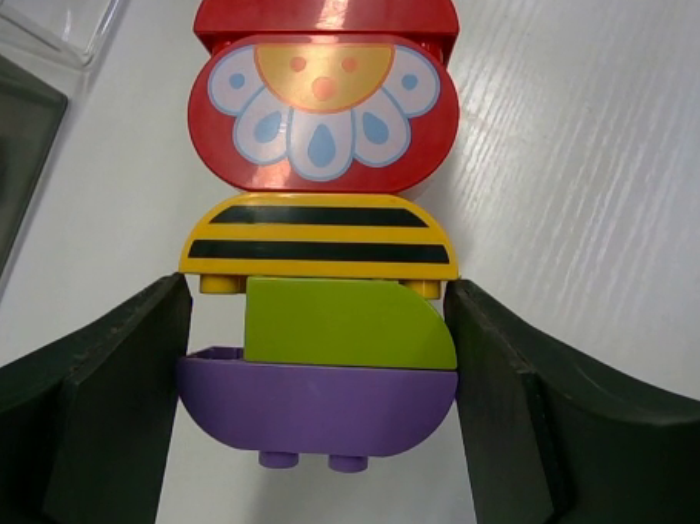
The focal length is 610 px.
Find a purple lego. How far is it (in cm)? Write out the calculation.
Location: (350, 415)
Edges: (182, 400), (436, 427)
Size in the image = √((436 − 182)² + (427 − 400)²) = 255 px
Actual size ≈ 5.5 cm
Depth = focal length × actual size / size in the image = 610 × 5.5 / 255 = 13.2 cm
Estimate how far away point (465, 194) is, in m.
0.24
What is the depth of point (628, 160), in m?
0.23
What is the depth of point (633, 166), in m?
0.23
